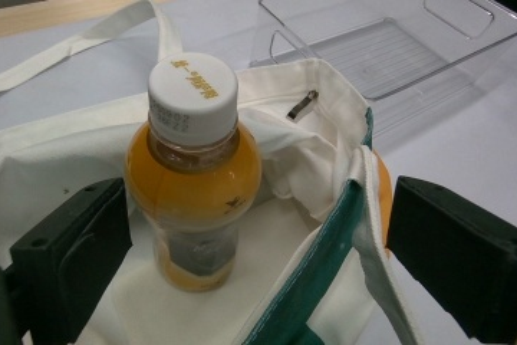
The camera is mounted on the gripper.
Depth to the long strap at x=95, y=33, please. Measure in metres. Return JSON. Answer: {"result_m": 0.358}
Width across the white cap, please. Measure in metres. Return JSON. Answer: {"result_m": 0.027}
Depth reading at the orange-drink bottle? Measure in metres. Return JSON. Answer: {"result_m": 0.114}
